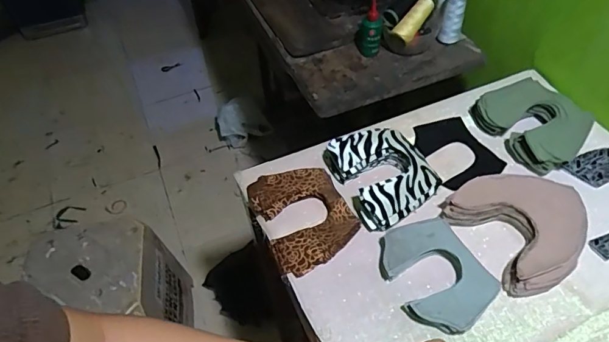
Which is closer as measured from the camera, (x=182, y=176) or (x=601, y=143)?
(x=601, y=143)

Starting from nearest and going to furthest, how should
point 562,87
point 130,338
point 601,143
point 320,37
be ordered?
point 130,338, point 601,143, point 562,87, point 320,37

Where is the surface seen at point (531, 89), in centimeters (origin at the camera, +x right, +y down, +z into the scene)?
(38.9, -14.0, 75.9)

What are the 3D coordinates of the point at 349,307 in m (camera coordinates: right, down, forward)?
(0.061, 0.183, 0.594)

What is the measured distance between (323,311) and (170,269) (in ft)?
2.324

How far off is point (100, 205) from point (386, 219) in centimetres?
127.8

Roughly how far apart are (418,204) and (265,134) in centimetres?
106.0

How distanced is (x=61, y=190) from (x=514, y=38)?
1.618 metres

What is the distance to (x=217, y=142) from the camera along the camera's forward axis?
174.7 centimetres

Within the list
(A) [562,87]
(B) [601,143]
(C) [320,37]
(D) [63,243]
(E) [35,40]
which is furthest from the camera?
(E) [35,40]

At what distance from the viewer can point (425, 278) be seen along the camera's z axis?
60.7 cm

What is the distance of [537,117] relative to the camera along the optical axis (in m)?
0.779

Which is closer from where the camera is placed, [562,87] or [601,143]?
[601,143]

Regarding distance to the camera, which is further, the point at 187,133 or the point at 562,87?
the point at 187,133

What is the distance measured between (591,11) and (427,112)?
11.91 inches

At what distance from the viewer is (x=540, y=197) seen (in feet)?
2.100

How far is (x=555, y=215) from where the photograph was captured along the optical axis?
62.2cm

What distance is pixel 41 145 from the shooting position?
182.7cm

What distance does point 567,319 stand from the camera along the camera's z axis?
22.16 inches

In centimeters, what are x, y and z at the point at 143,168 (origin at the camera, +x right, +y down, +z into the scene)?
(-62.2, -1.1, 171.2)

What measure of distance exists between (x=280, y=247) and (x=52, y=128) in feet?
5.518

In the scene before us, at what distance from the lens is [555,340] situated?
0.549 m

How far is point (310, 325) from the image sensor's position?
0.579 m
